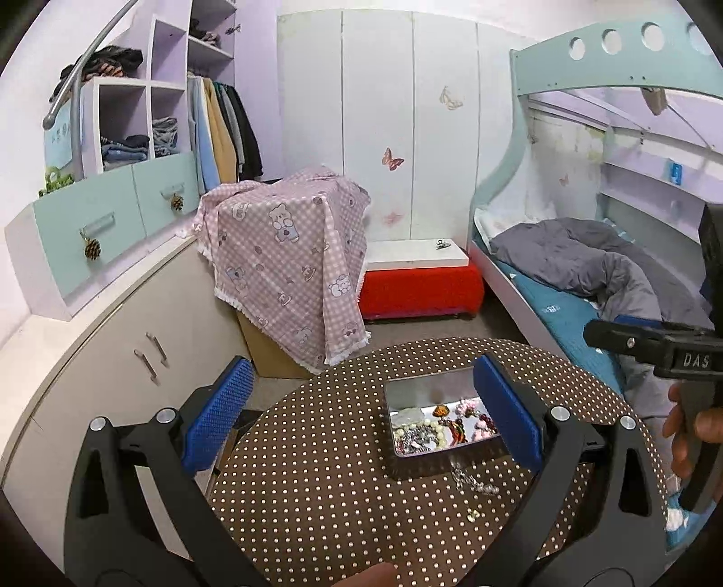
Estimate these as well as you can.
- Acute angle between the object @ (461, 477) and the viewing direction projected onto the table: 49°
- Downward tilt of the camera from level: 32°
